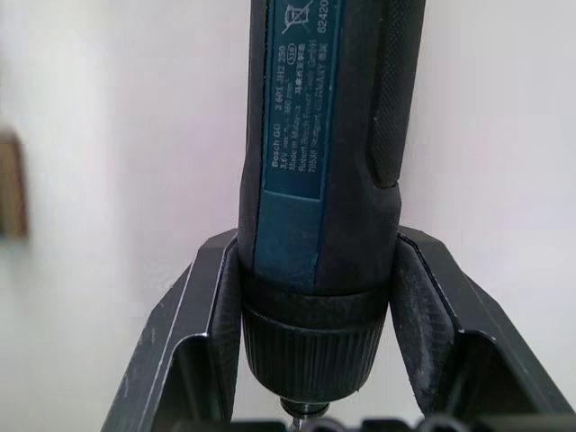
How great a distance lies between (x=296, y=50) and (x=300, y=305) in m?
0.050

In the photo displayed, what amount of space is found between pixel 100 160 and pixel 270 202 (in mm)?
85

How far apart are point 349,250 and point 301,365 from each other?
0.031 meters

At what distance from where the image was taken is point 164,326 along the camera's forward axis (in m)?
0.062

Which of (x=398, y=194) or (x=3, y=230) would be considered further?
(x=3, y=230)

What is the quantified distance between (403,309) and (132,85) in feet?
0.347

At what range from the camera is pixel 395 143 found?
0.227ft

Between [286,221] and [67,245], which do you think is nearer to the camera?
[286,221]

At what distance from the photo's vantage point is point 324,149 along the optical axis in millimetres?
65

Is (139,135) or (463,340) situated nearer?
(463,340)

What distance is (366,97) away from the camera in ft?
0.208

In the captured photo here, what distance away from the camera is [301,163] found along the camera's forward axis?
6.7cm

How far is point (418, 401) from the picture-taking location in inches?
2.80

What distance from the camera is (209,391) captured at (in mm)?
64

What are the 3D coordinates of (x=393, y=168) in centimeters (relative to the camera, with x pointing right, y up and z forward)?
(2.1, 0.9, 7.1)

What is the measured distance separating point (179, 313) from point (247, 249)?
2.0 centimetres

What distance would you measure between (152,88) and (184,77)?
1.3cm

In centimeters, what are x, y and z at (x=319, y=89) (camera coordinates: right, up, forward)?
(0.6, 2.2, 6.3)

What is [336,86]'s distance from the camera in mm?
62

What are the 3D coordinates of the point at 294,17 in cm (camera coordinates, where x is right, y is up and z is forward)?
(0.1, 3.4, 6.1)

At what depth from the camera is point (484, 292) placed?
6.5 centimetres
